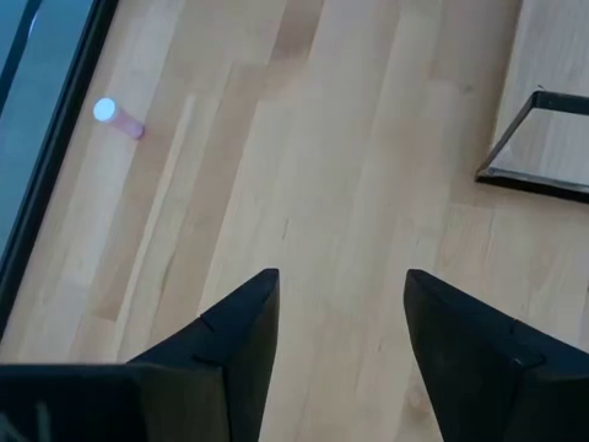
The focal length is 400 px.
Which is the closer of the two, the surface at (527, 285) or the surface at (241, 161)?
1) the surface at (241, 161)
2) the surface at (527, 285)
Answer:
2)
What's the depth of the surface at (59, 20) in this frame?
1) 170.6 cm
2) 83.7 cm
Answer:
1)
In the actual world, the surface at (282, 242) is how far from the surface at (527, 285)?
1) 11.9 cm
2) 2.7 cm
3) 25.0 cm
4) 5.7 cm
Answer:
3)
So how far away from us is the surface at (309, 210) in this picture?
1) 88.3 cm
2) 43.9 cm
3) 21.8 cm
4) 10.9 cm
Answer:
2)
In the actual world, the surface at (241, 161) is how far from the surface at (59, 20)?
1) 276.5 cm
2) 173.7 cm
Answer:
2)
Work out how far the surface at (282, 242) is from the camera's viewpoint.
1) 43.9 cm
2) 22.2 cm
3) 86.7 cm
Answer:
1)
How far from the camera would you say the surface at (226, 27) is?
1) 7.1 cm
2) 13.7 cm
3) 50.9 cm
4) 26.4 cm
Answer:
3)
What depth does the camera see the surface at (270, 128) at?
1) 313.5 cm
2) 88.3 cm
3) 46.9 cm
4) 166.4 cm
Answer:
3)
